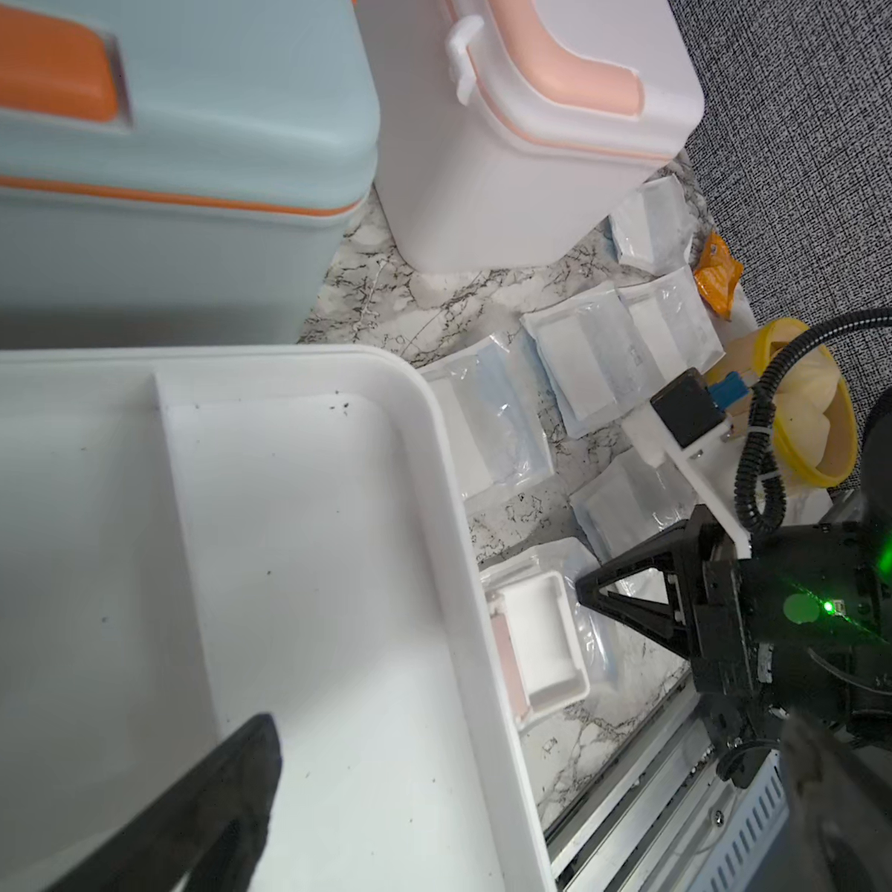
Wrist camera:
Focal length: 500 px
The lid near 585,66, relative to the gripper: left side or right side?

Looks like right.

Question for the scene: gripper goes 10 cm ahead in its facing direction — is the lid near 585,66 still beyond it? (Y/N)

Y.

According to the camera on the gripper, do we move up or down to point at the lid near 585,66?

Up in the wrist-cam view.

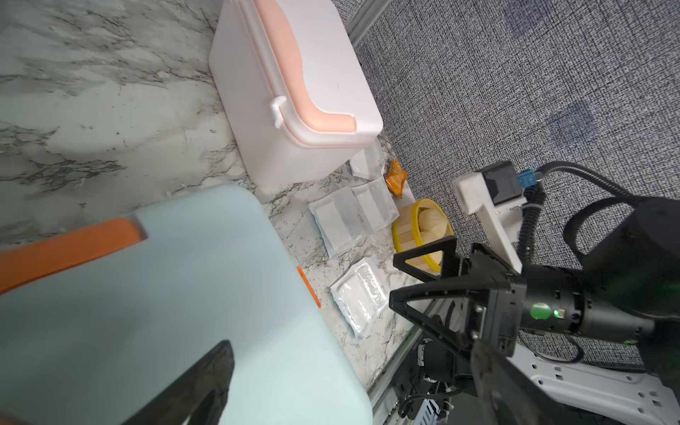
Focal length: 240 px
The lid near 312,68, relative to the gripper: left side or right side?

Looks like left.

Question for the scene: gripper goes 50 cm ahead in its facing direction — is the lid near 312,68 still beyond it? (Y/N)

N.

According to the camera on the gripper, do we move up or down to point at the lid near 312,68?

Up in the wrist-cam view.

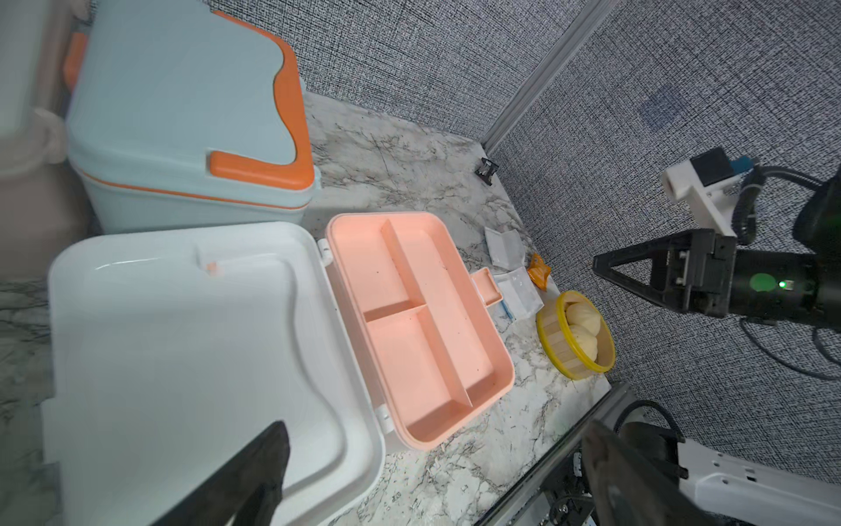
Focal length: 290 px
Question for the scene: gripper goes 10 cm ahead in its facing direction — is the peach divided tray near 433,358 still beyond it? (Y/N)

Y.

